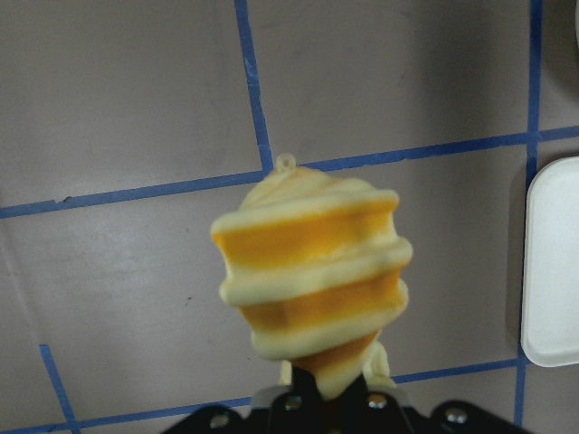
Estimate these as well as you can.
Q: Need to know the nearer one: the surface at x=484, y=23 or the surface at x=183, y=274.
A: The surface at x=484, y=23.
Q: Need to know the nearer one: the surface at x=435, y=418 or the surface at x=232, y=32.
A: The surface at x=435, y=418.
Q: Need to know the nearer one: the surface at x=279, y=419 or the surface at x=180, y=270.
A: The surface at x=279, y=419.
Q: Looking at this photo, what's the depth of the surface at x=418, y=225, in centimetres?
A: 39.4cm.
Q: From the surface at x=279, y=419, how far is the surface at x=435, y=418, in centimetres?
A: 3.9cm.
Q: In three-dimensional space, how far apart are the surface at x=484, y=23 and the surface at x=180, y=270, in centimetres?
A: 33.9cm.
